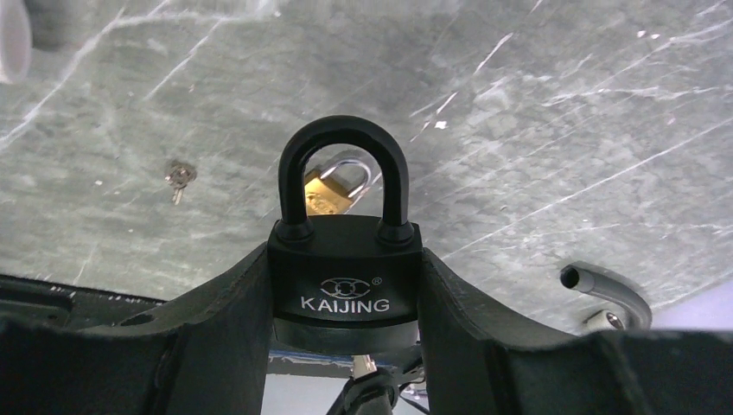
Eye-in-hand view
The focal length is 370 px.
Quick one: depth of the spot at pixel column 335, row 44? about 7.3 inches
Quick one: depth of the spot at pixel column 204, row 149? about 8.5 inches
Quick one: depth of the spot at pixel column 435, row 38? about 7.5 inches
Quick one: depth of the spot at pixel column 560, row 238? about 14.1 inches
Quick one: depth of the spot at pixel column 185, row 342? about 2.6 inches
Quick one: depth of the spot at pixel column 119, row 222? about 9.6 inches
